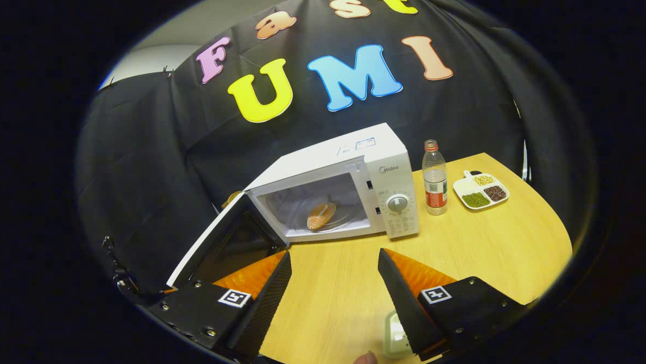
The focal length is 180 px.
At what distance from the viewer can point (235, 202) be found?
39.8 cm

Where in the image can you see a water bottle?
(434, 177)

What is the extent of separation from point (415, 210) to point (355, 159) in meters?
0.183

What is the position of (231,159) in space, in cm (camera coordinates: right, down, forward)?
(-48.1, -13.2, 80.6)

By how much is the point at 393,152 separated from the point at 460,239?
286 mm

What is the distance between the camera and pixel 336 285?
330 millimetres

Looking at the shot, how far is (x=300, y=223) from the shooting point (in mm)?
540

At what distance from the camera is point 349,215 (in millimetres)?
494

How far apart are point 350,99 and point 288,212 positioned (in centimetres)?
54.2

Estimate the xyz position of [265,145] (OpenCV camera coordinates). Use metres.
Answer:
(-0.267, -0.188, 0.752)

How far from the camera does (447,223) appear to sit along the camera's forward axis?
0.350 m

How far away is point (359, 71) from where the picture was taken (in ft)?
1.786

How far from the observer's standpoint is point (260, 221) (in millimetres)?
456

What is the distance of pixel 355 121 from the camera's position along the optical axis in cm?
66.1

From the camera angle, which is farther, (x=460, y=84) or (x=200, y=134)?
(x=200, y=134)

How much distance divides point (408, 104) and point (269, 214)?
2.266 ft

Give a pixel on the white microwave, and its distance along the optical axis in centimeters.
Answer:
(385, 167), 29.9 centimeters

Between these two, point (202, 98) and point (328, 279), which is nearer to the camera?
point (328, 279)

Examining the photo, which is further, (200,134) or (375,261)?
(200,134)
